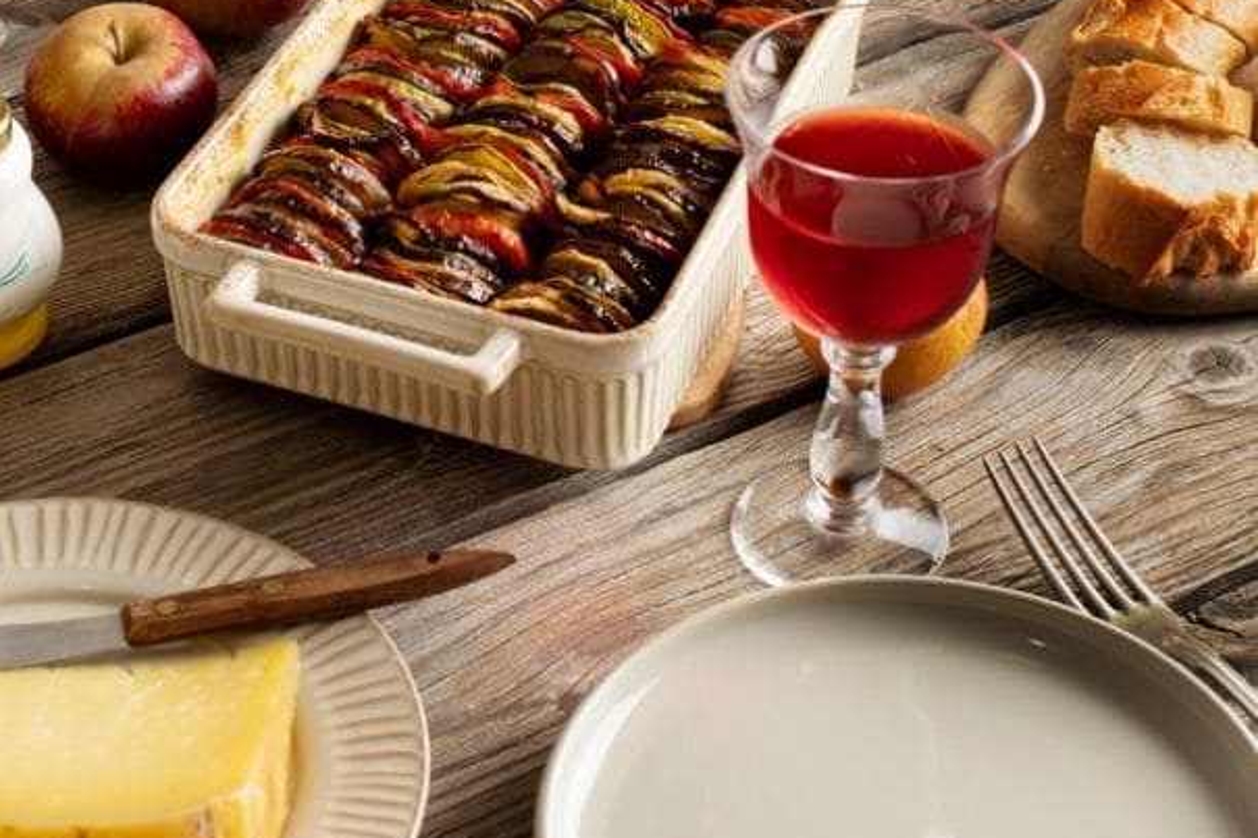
the cheese wedge camera distance: 98.6 cm
required jaw opening for the red wine glass near (866,248): 7.2 cm
the red wine glass near (866,248) long side: 17.0 cm
distance from the cheese wedge near (38,805) to the white ceramic baking dish near (454,335): 20.3 cm
camera range to the white ceramic baking dish: 111.2 cm
